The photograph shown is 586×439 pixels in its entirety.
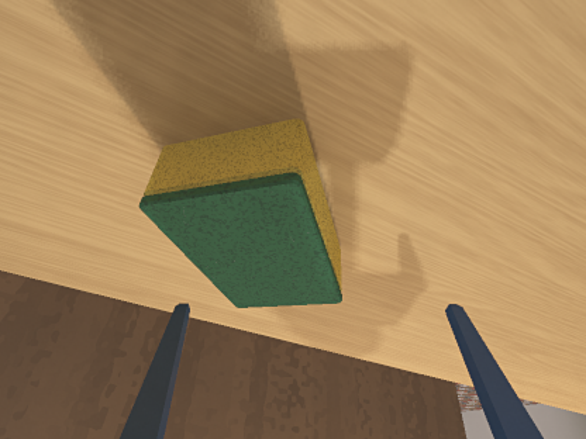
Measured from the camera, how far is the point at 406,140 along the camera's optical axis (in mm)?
161

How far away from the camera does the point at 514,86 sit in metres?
0.14

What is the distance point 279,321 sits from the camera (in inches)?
14.09

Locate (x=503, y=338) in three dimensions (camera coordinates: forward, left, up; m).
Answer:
(0.356, -0.219, -0.124)

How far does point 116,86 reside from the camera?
146mm

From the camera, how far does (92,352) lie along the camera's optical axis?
1.772 feet

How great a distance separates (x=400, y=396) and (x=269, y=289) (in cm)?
76.4

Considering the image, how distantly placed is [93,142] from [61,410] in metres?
0.51

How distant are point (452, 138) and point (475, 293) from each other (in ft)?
0.56

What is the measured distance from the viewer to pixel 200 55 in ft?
0.44

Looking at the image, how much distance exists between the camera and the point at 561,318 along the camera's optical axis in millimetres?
308

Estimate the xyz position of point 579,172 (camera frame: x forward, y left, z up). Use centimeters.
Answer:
(17.2, -14.0, 2.3)

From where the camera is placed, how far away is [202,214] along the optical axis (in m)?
0.15

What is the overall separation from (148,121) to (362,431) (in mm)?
774
